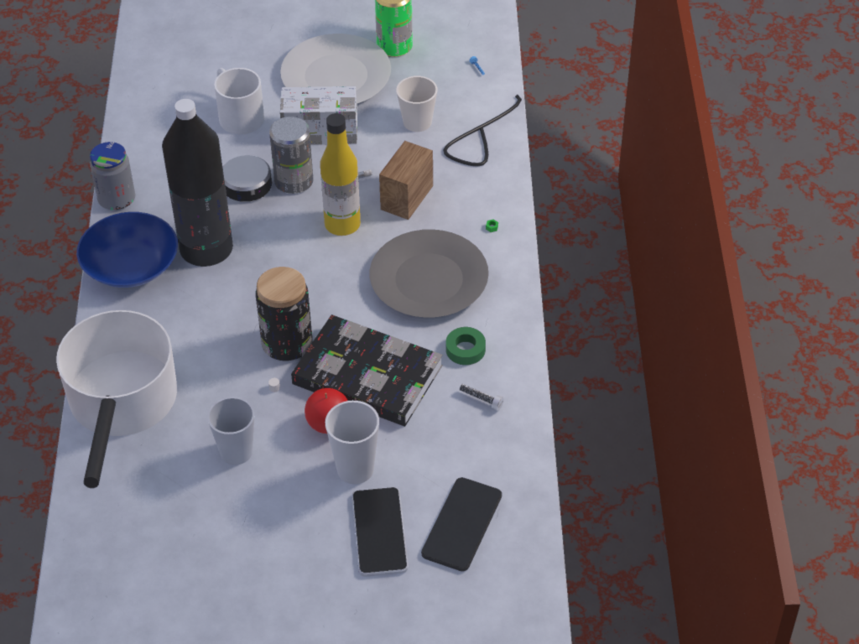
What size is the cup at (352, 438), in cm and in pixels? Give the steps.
Physical span ≈ 12.4 cm
Edges: (352, 401), (352, 483)
Span in the image = 483 − 401 = 82 px
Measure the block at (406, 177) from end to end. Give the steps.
Physical span ≈ 12.7 cm
Edges: (383, 210), (428, 149)
Span in the image = √((428 − 383)² + (210 − 149)²) = 76 px
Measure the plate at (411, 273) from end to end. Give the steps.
Physical span ≈ 19.0 cm
Edges: (370, 277), (488, 268)
Span in the image = √((488 − 370)² + (277 − 268)²) = 118 px
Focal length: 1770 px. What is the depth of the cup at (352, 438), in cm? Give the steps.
Depth = focal length × physical span ÷ span in the image = 1770 × 12.4 ÷ 82 = 267.7 cm
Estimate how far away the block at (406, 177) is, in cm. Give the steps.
Depth = focal length × physical span ÷ span in the image = 1770 × 12.7 ÷ 76 = 295.8 cm
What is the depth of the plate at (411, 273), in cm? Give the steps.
Depth = focal length × physical span ÷ span in the image = 1770 × 19.0 ÷ 118 = 285.0 cm
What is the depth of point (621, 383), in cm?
367.4
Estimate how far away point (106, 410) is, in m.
2.553
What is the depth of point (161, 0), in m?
3.314
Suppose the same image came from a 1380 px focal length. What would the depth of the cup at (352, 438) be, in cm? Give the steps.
Depth = focal length × physical span ÷ span in the image = 1380 × 12.4 ÷ 82 = 208.7 cm
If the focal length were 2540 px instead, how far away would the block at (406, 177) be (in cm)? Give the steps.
Depth = focal length × physical span ÷ span in the image = 2540 × 12.7 ÷ 76 = 424.4 cm
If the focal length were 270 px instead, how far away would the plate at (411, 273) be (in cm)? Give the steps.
Depth = focal length × physical span ÷ span in the image = 270 × 19.0 ÷ 118 = 43.5 cm
